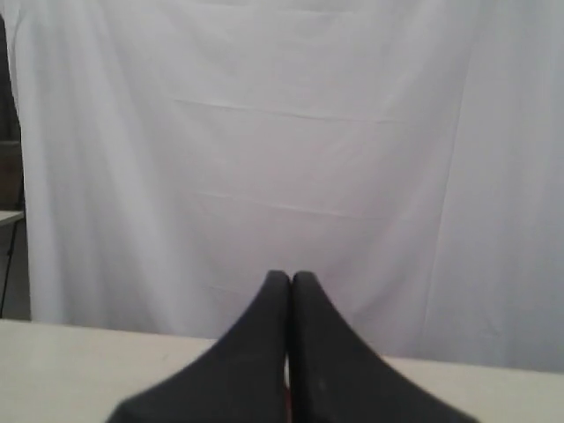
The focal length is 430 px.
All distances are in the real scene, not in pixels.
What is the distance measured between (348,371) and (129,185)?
1215 millimetres

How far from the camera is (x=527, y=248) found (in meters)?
1.106

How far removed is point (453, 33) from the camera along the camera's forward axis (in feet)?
3.306

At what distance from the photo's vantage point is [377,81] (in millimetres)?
1060

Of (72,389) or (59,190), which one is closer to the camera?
(72,389)

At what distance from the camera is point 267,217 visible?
1.193 m

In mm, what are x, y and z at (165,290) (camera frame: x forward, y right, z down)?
(1283, -340, 283)

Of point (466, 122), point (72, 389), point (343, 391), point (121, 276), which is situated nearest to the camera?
point (343, 391)

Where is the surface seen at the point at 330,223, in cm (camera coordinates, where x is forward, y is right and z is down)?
(117.4, 13.6, 7.9)

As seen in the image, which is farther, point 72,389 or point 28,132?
point 28,132

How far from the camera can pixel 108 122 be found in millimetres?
1174

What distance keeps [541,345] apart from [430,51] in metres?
0.813

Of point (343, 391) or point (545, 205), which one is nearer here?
point (343, 391)

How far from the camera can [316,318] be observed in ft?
0.294

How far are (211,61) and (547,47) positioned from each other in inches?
30.85

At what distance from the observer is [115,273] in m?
1.300

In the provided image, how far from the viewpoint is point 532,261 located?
43.74 inches

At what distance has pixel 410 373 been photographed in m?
0.781

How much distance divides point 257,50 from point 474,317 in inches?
35.56

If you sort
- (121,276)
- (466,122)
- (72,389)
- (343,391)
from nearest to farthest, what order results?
1. (343,391)
2. (72,389)
3. (466,122)
4. (121,276)

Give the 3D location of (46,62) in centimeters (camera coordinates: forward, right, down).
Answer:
(113.6, -60.7, -34.2)

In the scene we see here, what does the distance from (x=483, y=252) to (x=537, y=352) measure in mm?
311

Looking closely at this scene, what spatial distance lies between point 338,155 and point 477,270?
0.474 metres
